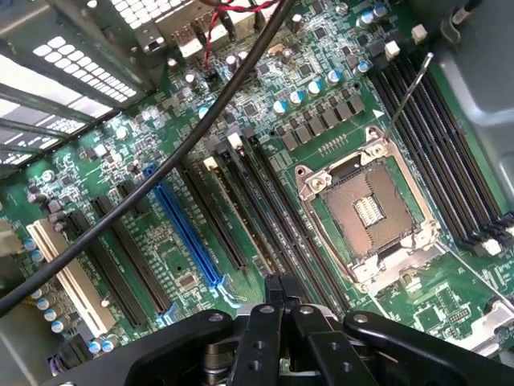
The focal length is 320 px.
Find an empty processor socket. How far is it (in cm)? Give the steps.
Position in the image: (365, 205)
Opposite edges: (340, 158), (401, 272)
Span in pixels = √((401 − 340)² + (272 − 158)²) = 129 px
Actual span ≈ 8.7 cm
Depth = focal length × actual span ÷ span in pixels = 320 × 8.7 ÷ 129 = 21.6 cm
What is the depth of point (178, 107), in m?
0.214
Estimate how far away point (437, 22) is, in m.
0.199
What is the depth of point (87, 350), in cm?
21.8
